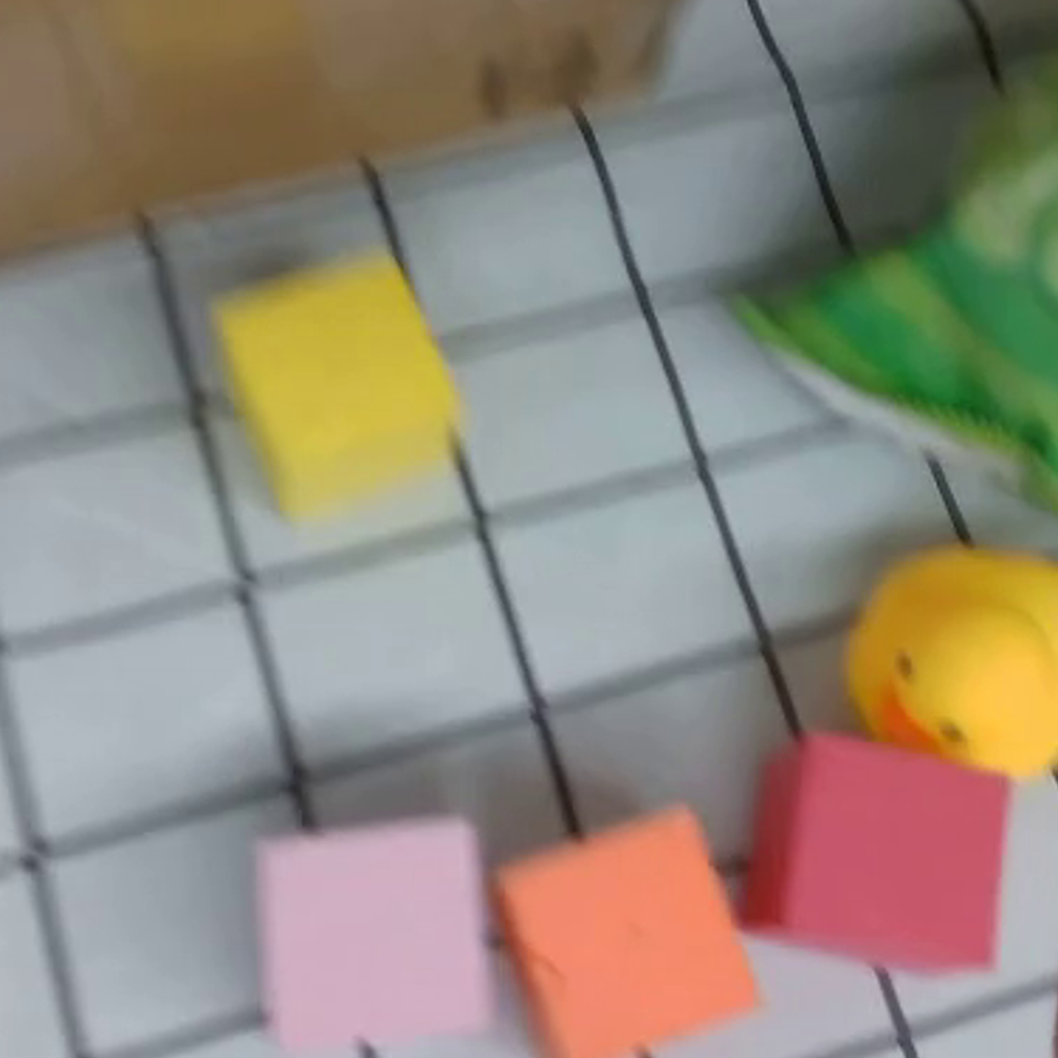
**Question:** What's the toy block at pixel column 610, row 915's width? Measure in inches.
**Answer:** 1.6

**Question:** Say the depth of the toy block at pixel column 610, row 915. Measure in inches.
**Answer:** 11.9

